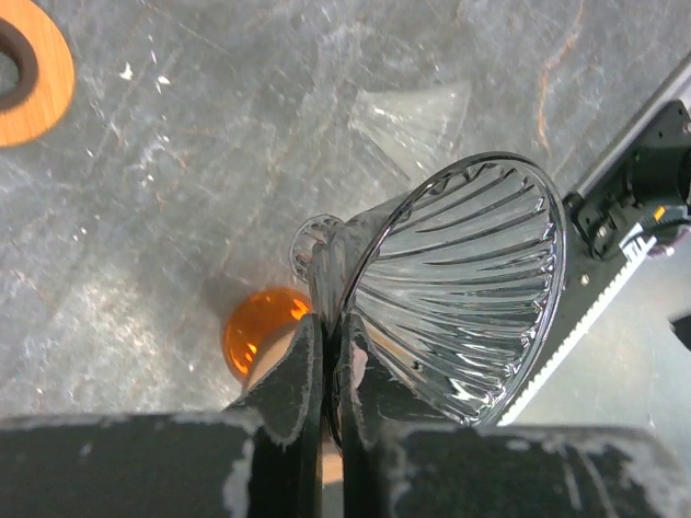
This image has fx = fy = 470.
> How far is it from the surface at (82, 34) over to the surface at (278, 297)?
9.3 inches
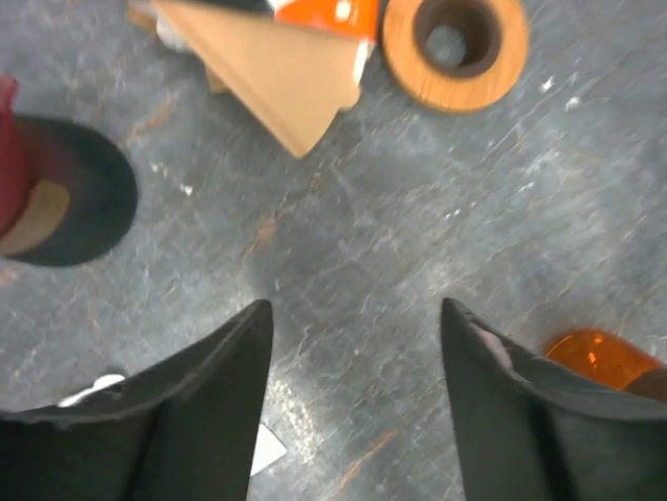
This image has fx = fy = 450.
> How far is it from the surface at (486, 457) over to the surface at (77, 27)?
13.0 inches
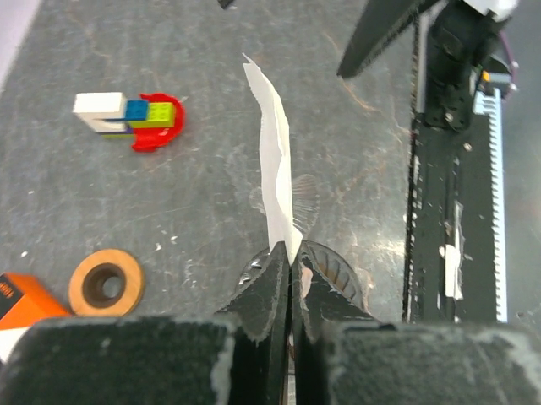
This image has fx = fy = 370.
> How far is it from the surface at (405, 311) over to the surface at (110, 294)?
16.0 inches
